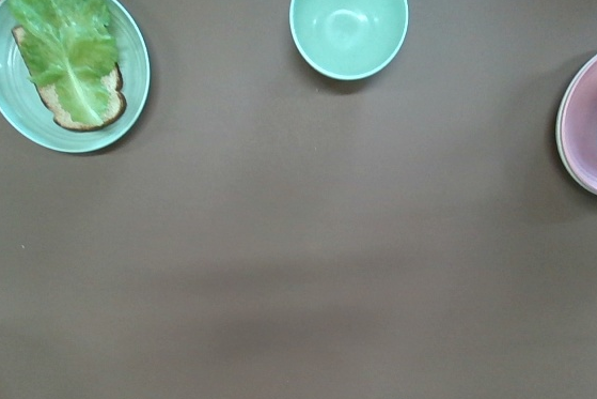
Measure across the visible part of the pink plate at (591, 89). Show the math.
True size ≈ 16.3 cm
Opposite edges: (592, 191), (593, 58)
Apparent size = √((593 - 592)² + (191 - 58)²) = 133 px
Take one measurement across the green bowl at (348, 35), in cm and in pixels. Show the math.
True size ≈ 12.8 cm
Opposite edges: (293, 36), (404, 36)
Apparent size = 404 - 293 = 111 px
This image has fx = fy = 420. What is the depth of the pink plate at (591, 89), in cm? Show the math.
Depth = focal length · true size / apparent size = 420 · 16.3 / 133 = 51.5 cm
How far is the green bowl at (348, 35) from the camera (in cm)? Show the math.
Depth = focal length · true size / apparent size = 420 · 12.8 / 111 = 48.4 cm
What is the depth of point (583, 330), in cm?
59.5
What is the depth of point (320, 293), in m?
0.58
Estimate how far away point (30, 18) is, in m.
0.47
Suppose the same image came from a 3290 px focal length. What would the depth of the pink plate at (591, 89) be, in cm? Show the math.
Depth = focal length · true size / apparent size = 3290 · 16.3 / 133 = 403.2 cm
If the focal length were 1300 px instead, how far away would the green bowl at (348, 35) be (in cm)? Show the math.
Depth = focal length · true size / apparent size = 1300 · 12.8 / 111 = 149.9 cm
